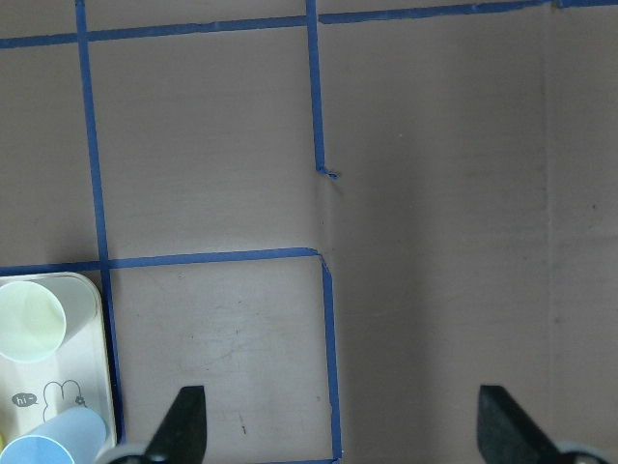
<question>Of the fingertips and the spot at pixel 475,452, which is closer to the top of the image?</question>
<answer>the fingertips</answer>
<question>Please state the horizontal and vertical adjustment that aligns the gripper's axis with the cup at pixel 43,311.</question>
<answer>left by 12.0 inches, down by 2.5 inches</answer>
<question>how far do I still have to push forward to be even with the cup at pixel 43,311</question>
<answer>~12.5 inches</answer>
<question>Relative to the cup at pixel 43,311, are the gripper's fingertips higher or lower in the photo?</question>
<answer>lower</answer>
